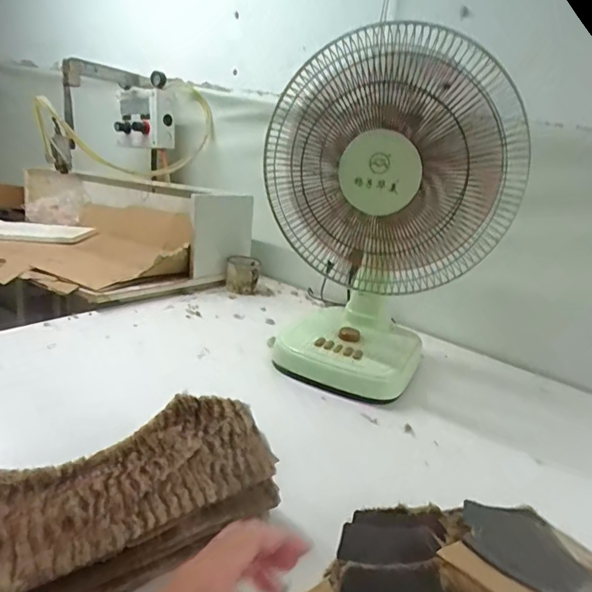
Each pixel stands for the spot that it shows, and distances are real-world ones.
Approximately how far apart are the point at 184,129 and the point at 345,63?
815 mm

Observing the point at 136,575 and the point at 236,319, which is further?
the point at 236,319

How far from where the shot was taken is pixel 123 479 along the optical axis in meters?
0.459

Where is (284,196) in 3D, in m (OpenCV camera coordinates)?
(-0.021, -0.181, 0.891)

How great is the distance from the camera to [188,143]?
1467mm

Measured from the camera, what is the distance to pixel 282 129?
812mm

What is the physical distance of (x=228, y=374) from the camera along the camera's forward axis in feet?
2.780

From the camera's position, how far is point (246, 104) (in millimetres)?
1363

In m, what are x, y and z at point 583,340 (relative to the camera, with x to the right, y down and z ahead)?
(0.659, 0.101, 1.121)

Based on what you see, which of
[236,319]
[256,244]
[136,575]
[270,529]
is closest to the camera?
[270,529]

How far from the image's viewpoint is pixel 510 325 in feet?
3.839

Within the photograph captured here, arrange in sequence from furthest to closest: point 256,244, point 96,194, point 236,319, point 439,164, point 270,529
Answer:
point 96,194, point 256,244, point 236,319, point 439,164, point 270,529

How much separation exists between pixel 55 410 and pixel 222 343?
0.302 m

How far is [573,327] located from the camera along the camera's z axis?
1121mm

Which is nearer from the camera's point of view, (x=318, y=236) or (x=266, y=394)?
(x=266, y=394)

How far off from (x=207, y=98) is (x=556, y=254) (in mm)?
1002

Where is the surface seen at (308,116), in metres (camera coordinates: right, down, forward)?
(0.020, -0.305, 0.831)

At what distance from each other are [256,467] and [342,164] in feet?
1.513

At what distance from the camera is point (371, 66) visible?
0.785 m

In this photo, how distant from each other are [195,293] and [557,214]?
2.701ft

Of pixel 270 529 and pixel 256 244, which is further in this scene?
pixel 256 244

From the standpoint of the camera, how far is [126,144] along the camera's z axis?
5.124 feet

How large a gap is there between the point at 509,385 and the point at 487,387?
0.181 feet
